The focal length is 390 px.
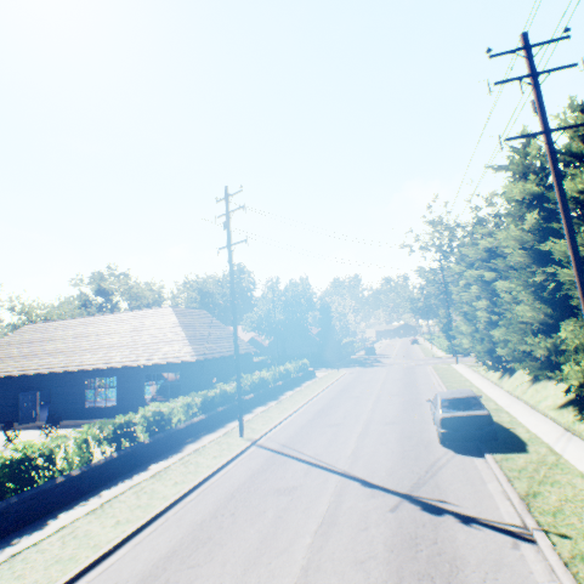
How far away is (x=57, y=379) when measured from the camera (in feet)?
94.6

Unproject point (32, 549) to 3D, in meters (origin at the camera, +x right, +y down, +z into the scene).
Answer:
(-5.92, 5.84, 9.27)

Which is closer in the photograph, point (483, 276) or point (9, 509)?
point (9, 509)

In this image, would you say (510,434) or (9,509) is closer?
(9,509)

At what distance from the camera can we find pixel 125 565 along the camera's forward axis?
846 centimetres

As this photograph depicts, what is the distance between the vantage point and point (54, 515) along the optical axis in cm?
1113

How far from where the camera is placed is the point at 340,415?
21240mm

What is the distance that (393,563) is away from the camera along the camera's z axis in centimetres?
760

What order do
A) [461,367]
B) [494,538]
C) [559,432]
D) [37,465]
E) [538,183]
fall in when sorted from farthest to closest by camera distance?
[461,367], [538,183], [559,432], [37,465], [494,538]

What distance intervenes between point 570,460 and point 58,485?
14899 millimetres

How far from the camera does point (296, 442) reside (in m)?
16.7

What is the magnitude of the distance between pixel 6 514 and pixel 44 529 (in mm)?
1075

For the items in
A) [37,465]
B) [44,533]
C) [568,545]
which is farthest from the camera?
[37,465]

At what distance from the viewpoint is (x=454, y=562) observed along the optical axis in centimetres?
748

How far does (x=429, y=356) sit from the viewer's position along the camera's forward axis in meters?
55.1

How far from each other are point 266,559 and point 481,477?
6.59 m

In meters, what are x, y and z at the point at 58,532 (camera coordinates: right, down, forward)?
(-5.76, 5.91, 10.02)

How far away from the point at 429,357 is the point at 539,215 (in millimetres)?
38381

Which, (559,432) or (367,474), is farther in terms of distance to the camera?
(559,432)

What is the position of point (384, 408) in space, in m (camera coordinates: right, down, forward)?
(5.12, 6.42, 22.10)

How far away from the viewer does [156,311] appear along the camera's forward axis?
32.5 meters

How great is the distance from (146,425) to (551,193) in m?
18.1

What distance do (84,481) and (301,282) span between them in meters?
48.8
